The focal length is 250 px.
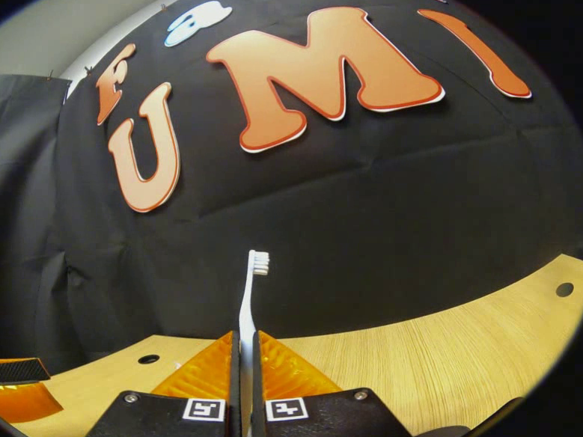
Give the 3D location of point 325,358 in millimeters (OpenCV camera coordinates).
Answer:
(72, 270, 348)

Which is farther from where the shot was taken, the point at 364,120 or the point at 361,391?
the point at 364,120

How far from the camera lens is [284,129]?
0.374m

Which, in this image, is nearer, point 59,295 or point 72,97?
point 59,295

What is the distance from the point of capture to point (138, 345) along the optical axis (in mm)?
481

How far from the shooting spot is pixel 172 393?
62 millimetres

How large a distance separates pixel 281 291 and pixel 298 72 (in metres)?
0.443

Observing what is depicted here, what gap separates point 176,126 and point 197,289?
16.30 inches

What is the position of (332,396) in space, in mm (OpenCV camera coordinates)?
(20, 71, 63)

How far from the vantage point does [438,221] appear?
0.323m

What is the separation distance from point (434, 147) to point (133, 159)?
26.11 inches

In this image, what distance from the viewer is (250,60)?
1.199 ft

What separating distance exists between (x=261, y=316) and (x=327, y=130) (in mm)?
403

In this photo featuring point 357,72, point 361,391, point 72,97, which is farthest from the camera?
point 72,97

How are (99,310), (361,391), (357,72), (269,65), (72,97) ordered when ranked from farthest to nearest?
(72,97), (99,310), (269,65), (357,72), (361,391)

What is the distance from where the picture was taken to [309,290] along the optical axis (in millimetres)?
399

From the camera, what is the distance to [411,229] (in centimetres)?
33.9

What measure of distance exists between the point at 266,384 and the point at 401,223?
0.327 m

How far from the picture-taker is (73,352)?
44.2cm

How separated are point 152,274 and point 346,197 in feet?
1.641

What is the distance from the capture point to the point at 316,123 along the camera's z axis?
358 millimetres

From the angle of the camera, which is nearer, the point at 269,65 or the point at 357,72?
the point at 357,72

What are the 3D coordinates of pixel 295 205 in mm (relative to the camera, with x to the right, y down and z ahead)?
(7, -24, 391)
